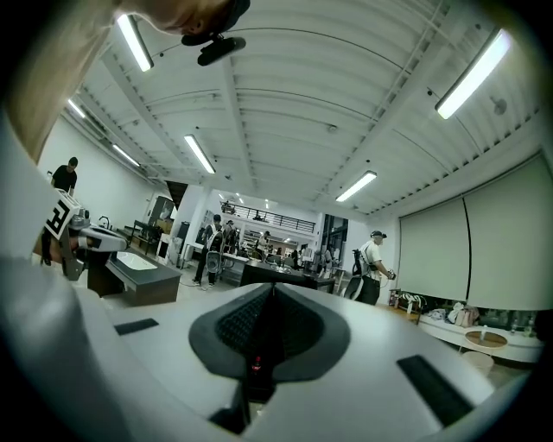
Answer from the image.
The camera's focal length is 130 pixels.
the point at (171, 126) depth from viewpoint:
1.71 metres
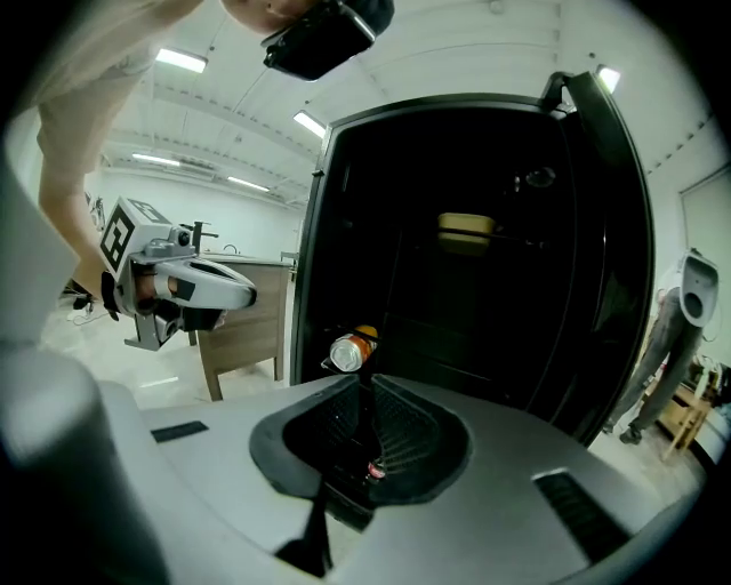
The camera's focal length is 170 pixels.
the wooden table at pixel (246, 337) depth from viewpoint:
0.73 metres
